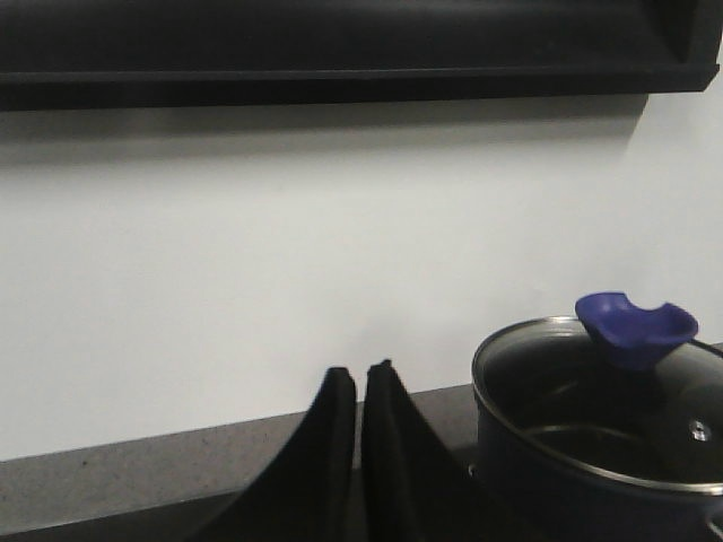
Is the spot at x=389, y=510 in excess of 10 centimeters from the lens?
Nope
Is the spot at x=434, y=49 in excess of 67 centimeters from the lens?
Nope
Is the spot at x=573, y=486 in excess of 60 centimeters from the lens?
Nope
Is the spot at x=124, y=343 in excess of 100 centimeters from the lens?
Nope
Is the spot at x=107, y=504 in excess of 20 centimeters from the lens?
Yep
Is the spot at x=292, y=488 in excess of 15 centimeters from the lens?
Nope
